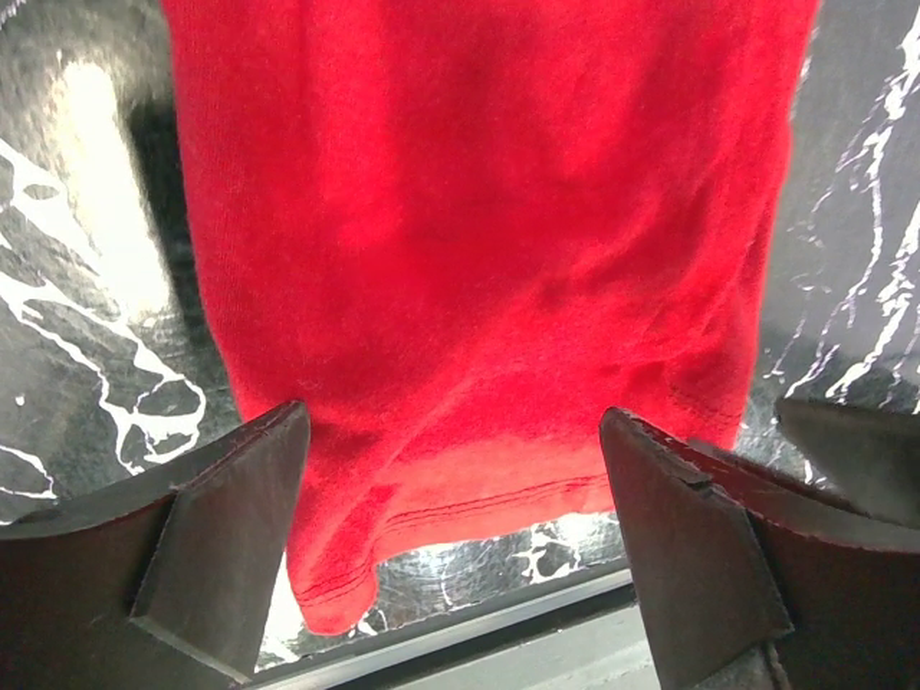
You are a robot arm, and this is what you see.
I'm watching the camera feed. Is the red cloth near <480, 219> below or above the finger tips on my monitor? above
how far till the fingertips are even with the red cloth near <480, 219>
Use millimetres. roughly 42 millimetres
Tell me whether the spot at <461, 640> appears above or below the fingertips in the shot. below
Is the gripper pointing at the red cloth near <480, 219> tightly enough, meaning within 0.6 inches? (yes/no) no
